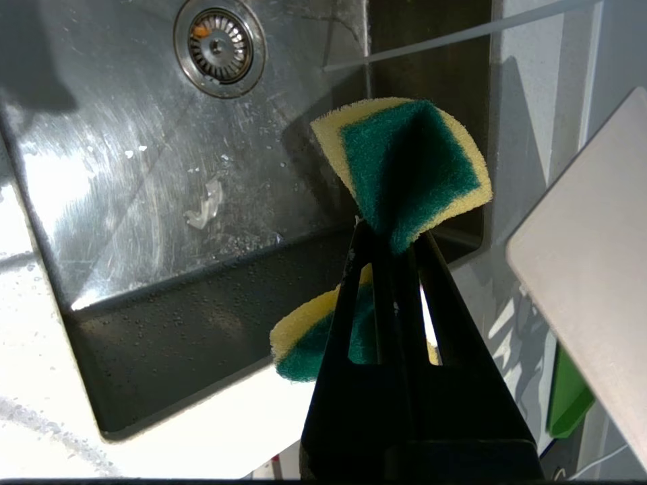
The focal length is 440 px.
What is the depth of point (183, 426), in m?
0.344
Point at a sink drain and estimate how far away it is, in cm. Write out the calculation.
Location: (218, 31)
Edge pixels: (175, 49), (265, 49)
Apparent size = 265 − 175 = 90 px
Actual size ≈ 11.1 cm
Distance = focal length × actual size ÷ apparent size = 440 × 11.1 ÷ 90 = 54.3 cm
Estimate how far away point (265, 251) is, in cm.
60.4
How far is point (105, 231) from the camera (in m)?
0.470
